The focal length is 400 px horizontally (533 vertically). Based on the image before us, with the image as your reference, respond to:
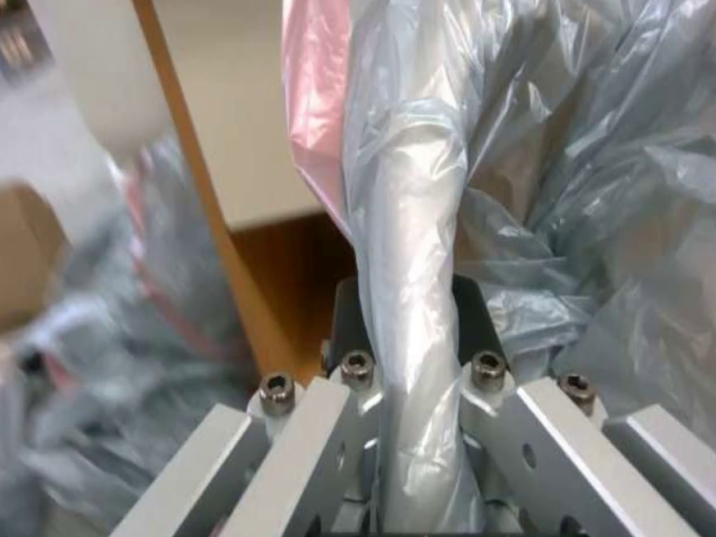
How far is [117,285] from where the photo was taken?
1.454ft

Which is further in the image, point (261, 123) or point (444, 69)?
point (261, 123)

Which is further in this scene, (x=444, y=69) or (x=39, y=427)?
(x=39, y=427)

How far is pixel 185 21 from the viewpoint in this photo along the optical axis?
25.3 cm

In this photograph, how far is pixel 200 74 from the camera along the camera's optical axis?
269 millimetres

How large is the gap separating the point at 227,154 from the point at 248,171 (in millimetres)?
17

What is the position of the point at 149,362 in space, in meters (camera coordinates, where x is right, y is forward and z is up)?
(-0.212, 0.407, -0.072)

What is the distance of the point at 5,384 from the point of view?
61.4cm

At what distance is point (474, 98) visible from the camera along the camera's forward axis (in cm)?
11.9

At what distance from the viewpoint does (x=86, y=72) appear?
809mm

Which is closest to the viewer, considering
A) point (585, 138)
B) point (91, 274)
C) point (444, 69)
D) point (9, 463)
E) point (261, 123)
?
point (444, 69)

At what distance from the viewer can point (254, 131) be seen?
0.286 metres

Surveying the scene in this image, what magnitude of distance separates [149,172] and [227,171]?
0.519ft

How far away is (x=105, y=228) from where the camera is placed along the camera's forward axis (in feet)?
2.103

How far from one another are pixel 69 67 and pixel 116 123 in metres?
0.115

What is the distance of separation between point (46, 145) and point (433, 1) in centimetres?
187.2

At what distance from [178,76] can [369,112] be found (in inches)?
8.16

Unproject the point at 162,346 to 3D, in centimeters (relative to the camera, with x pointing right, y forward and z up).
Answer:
(-19.8, 40.9, -5.9)

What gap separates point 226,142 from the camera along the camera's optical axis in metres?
0.291

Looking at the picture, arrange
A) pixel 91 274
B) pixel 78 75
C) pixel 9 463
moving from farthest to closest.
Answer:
pixel 78 75
pixel 91 274
pixel 9 463

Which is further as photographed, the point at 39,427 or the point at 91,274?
the point at 91,274

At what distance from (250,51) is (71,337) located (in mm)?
318

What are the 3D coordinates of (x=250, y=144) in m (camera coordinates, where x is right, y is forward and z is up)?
(-0.078, 0.291, 0.067)
